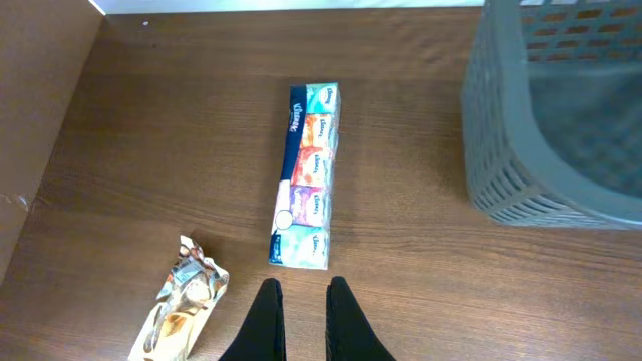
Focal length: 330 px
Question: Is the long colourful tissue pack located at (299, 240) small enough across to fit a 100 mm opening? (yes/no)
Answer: yes

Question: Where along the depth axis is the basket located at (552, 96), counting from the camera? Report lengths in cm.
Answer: 45.5 cm

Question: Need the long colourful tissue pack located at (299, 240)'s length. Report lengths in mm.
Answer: 265 mm

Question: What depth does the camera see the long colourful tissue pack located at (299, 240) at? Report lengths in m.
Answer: 0.423 m

